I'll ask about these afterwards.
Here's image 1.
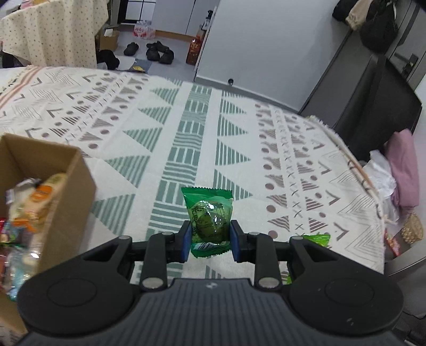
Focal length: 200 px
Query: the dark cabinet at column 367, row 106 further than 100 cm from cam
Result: No
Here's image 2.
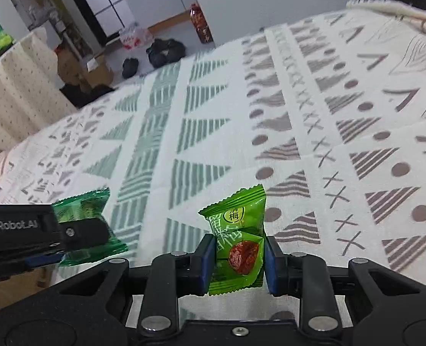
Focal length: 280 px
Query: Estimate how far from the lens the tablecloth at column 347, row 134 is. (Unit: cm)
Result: Roughly 25.3 cm from the viewpoint.
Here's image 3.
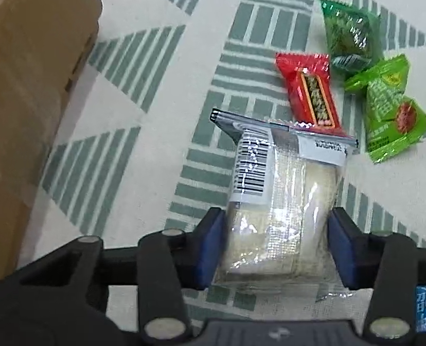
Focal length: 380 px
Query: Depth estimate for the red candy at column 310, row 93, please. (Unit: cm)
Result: Roughly 20.7 cm.
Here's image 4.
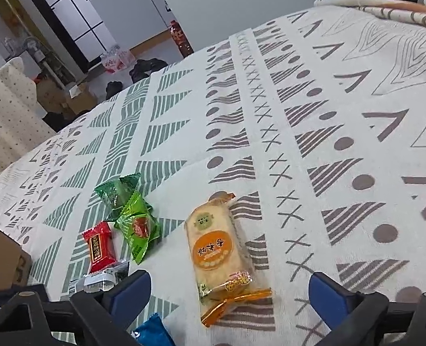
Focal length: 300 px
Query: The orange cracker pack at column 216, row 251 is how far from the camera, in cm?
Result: 19.5 cm, roughly.
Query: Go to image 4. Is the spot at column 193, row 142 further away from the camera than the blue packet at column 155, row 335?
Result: Yes
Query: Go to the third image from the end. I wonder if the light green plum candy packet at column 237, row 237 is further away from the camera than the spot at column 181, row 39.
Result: No
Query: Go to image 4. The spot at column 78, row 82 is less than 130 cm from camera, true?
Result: No
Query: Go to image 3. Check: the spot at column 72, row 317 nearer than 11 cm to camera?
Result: Yes
